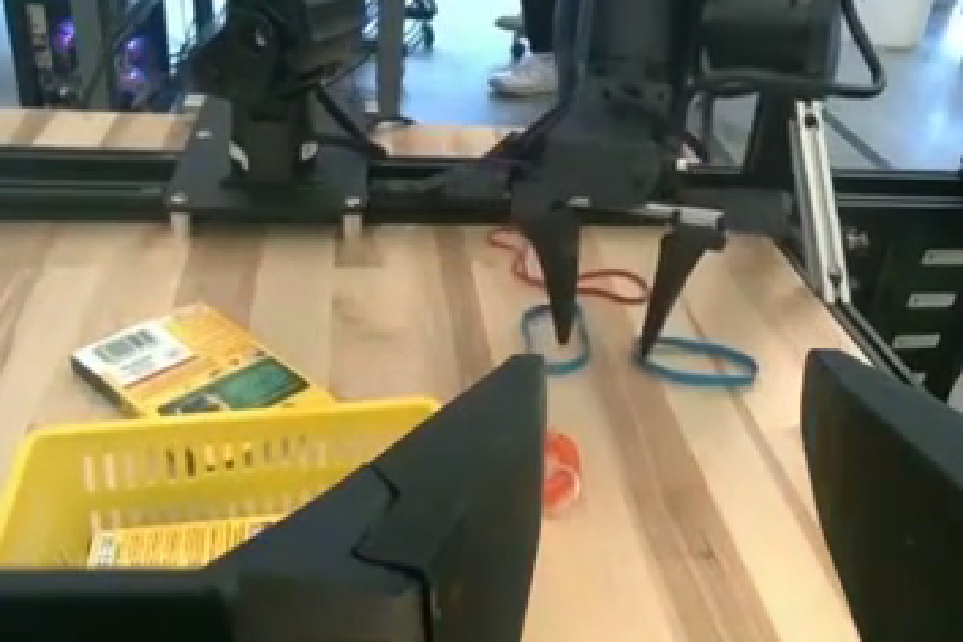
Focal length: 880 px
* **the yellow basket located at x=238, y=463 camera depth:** 35 cm
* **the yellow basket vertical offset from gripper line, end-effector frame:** down by 15 cm
